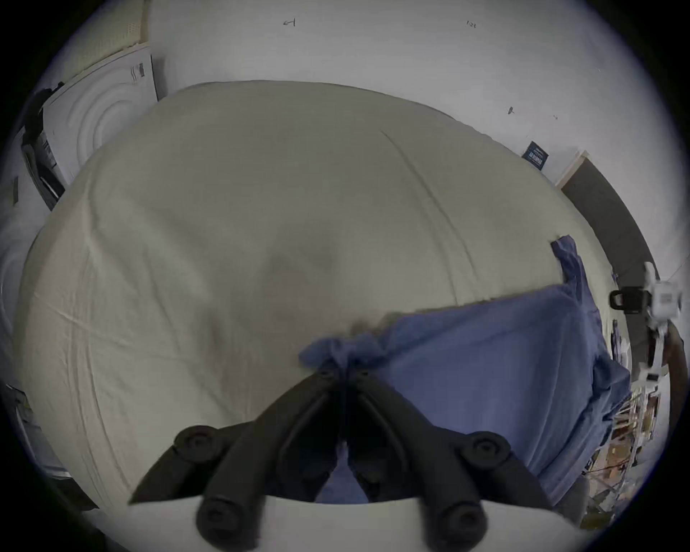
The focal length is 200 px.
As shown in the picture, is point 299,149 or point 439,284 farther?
point 299,149

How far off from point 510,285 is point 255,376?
0.254 m

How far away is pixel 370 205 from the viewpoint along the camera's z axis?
0.186 meters

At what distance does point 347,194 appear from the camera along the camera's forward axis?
0.187 meters

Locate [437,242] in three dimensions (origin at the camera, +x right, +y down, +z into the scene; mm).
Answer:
(88, -33, 181)

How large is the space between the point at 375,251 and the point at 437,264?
0.190ft

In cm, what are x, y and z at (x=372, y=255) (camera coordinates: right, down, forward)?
(2.1, -1.7, 15.8)

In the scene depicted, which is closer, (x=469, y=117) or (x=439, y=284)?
(x=439, y=284)

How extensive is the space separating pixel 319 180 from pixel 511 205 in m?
0.346

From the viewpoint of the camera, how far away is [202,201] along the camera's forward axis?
0.155 metres

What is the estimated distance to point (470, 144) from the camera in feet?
1.378

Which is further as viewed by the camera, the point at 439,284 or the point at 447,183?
the point at 447,183

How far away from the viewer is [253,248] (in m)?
0.142

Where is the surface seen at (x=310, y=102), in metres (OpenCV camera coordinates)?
(-0.077, -0.380, 0.335)

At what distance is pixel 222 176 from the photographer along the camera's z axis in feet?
0.573

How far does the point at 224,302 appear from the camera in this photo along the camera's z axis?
0.395 feet

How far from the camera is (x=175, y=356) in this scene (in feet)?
0.319

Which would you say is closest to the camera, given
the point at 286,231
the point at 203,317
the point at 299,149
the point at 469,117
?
the point at 203,317

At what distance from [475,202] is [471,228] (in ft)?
0.221

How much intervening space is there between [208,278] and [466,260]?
0.734 ft

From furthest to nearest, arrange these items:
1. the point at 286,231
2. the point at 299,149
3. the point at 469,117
the point at 469,117 → the point at 299,149 → the point at 286,231

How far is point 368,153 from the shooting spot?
23.8cm

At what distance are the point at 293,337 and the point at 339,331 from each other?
0.096ft
